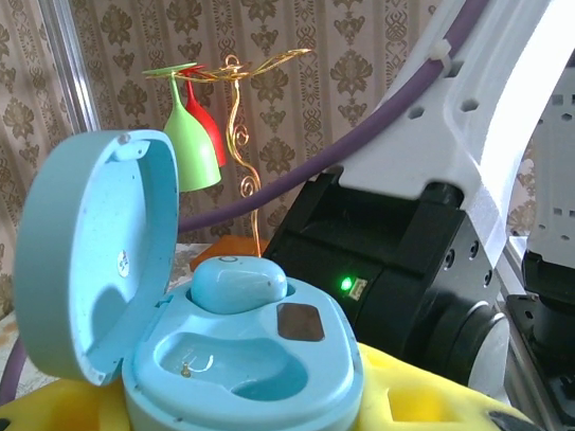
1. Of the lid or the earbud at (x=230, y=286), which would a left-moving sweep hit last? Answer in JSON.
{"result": "the lid"}
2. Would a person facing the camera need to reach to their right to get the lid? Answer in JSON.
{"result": "yes"}
